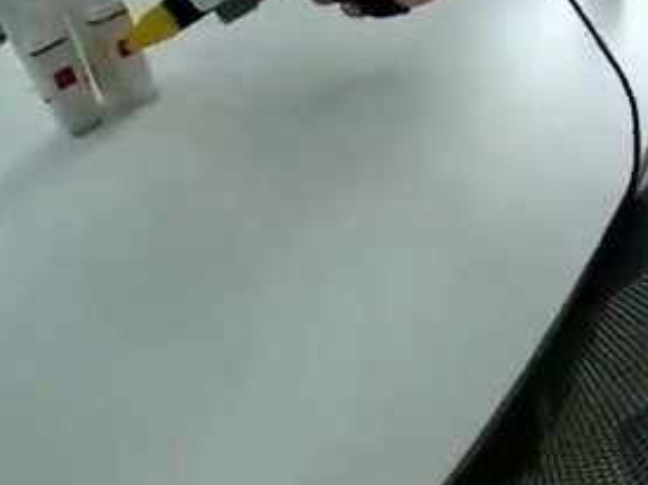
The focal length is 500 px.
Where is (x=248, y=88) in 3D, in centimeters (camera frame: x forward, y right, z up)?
(35.3, -5.2, 11.6)

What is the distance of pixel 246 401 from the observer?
15.8 cm

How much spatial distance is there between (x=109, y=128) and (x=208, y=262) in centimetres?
19.6

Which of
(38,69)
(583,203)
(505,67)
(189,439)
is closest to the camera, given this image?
(189,439)

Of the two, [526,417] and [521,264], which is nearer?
[526,417]

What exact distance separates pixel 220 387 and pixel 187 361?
0.019 m

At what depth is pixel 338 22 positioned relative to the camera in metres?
0.460

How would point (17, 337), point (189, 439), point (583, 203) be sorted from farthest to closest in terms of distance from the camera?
1. point (583, 203)
2. point (17, 337)
3. point (189, 439)

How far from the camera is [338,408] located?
15.3cm

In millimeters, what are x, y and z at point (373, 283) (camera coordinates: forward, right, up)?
(193, 19, -16)

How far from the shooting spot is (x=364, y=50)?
39.0 cm

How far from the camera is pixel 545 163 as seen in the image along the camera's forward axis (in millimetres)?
251

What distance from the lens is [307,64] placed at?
1.230 feet

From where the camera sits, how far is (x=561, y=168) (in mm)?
248

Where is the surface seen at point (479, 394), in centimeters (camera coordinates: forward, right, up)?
(15.2, 5.2, -4.7)

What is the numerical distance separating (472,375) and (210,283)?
110 mm

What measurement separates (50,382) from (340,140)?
0.194 meters

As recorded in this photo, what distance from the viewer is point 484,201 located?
0.227 m

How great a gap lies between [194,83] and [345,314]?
0.273 meters

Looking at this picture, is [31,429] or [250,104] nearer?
[31,429]

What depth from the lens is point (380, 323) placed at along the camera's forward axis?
0.582 feet

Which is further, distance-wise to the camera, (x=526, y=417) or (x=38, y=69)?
(x=38, y=69)

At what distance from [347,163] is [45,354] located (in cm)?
17.2
